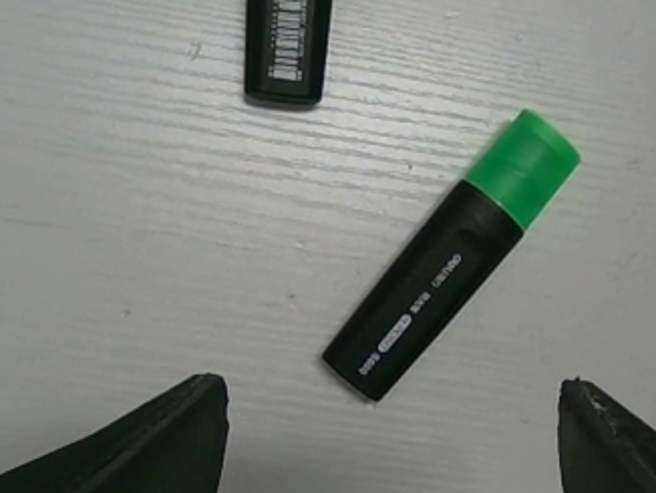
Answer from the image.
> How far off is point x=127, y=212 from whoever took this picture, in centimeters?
Approximately 25.2 centimeters.
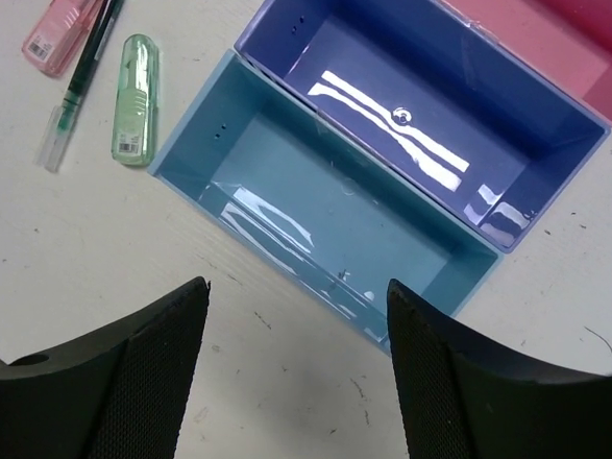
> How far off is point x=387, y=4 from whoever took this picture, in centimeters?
Approximately 22.1 centimeters.
